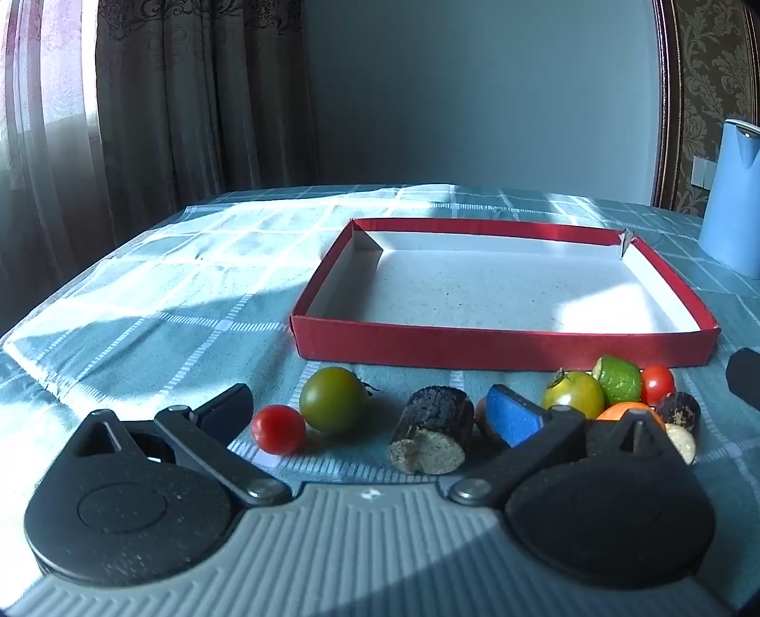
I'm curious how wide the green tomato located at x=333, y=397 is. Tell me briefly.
Probably around 32 millimetres.

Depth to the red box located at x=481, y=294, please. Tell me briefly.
286 millimetres or so.

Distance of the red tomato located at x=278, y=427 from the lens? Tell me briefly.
Around 158 millimetres.

